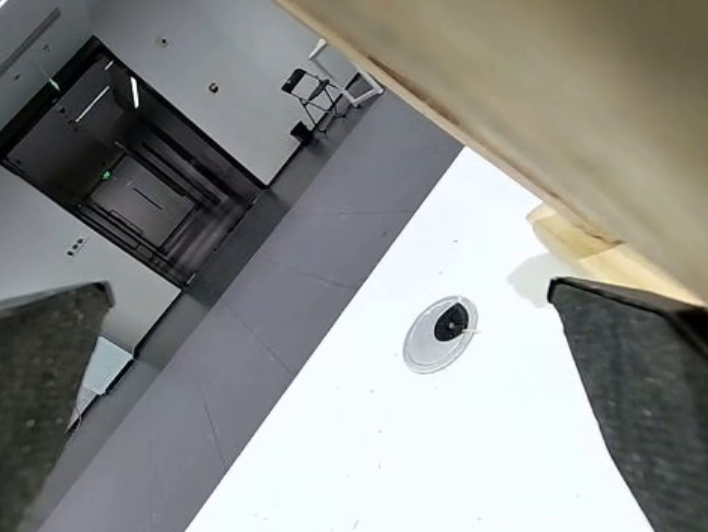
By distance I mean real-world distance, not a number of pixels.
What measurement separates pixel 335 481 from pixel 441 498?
98 millimetres

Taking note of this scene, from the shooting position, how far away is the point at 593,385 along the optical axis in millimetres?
77

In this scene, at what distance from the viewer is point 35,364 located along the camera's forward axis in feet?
0.222

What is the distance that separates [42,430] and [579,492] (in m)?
0.192

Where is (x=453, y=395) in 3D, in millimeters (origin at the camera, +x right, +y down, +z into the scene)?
(61, 81, 278)

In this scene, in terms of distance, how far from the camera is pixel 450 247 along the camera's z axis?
413 mm

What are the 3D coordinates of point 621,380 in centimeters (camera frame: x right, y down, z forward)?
(4.1, 1.7, 6.8)

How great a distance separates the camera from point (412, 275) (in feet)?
1.425

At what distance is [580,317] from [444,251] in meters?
0.344

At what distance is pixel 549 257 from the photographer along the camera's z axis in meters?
0.297

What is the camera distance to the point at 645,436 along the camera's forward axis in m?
0.063

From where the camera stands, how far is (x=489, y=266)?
34.4 cm

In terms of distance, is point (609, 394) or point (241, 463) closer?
point (609, 394)

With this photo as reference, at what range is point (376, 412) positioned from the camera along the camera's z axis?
32.6 cm

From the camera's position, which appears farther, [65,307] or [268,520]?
[268,520]

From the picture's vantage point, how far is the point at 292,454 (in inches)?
14.75

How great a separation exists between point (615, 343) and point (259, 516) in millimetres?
354

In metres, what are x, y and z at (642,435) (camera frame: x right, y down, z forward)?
(0.041, 0.024, 0.064)

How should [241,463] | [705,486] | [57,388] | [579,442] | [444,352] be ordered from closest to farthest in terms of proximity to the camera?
[705,486] < [57,388] < [579,442] < [444,352] < [241,463]

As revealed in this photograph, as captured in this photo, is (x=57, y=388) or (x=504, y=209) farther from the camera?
(x=504, y=209)

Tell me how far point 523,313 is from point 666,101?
249mm

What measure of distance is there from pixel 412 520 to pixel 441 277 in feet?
0.658

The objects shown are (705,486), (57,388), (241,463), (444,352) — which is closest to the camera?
(705,486)
